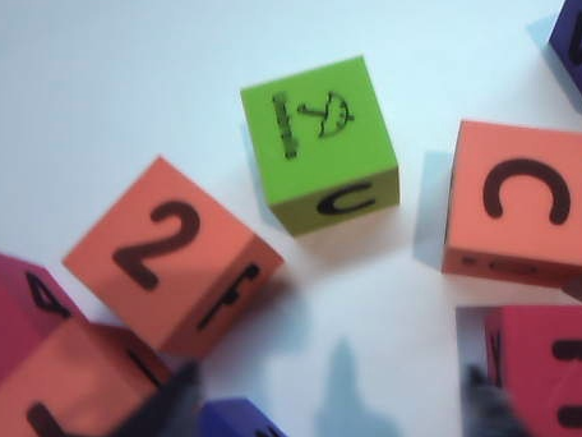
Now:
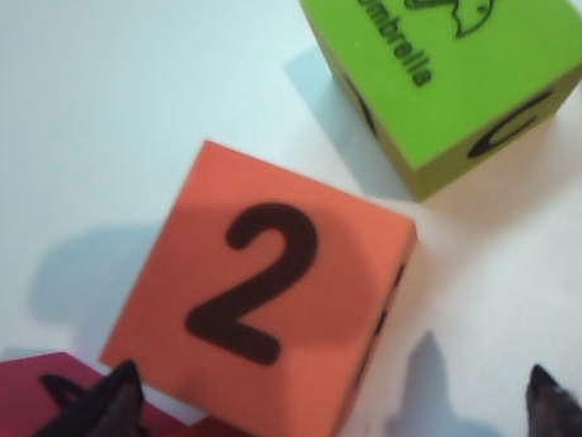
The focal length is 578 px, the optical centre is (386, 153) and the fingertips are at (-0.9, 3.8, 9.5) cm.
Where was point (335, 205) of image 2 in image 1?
[215, 213]
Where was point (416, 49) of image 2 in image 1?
[293, 136]
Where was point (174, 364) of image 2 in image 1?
[99, 277]
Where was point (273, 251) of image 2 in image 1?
[173, 229]
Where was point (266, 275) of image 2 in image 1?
[165, 241]
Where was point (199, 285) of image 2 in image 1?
[127, 237]
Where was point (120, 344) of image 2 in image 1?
[73, 257]
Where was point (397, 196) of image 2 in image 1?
[281, 228]
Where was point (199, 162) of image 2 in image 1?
[151, 168]
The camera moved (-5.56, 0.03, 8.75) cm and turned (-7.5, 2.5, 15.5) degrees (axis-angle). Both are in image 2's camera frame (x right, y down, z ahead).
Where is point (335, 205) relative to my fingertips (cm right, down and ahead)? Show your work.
Same point in image 1: (215, 213)
Lens distortion: small
With the camera's turn undone = (215, 213) rotated by (7.5, -2.5, -15.5) degrees = (202, 185)
Disparity in x = 202 - 335 = -133 px
Pixels from centre = 202 - 386 = -184 px
Depth = (focal length × move right - pixels from centre × move ahead) / disparity = (578 × (-5.56) - (-184) × 8.75) / (-133) = (-3213.68 - (-1610)) / (-133) = -1603.68 / (-133) = 12.1 cm
Right of the camera = (x - centre x) × depth / focal length = (335 - 386) × 12.1 / 578 = -1.1 cm
Down from the camera = (y - centre y) × depth / focal length = (205 - 153) × 12.1 / 578 = 1.1 cm
From the fingertips = (right, down, depth) - fingertips = (-1.1, 1.1, 12.1) - (-0.9, 3.8, 9.5) = (-0.2, -2.7, 2.6) cm
Would the fingertips close on that exact spot? no
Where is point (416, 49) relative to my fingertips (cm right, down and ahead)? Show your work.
Same point in image 1: (293, 136)
Lens distortion: small
With the camera's turn undone = (293, 136) rotated by (7.5, -2.5, -15.5) degrees = (255, 90)
Disparity in x = 255 - 416 = -161 px
Pixels from centre = 255 - 386 = -131 px
Depth = (focal length × move right - pixels from centre × move ahead) / disparity = (578 × (-5.56) - (-131) × 8.75) / (-161) = (-3213.68 - (-1146.25)) / (-161) = -2067.43 / (-161) = 12.8 cm
Right of the camera = (x - centre x) × depth / focal length = (416 - 386) × 12.8 / 578 = 0.7 cm
Down from the camera = (y - centre y) × depth / focal length = (49 - 153) × 12.8 / 578 = -2.3 cm
From the fingertips = (right, down, depth) - fingertips = (0.7, -2.3, 12.8) - (-0.9, 3.8, 9.5) = (1.6, -6.1, 3.3) cm
Would the fingertips close on that exact spot? no
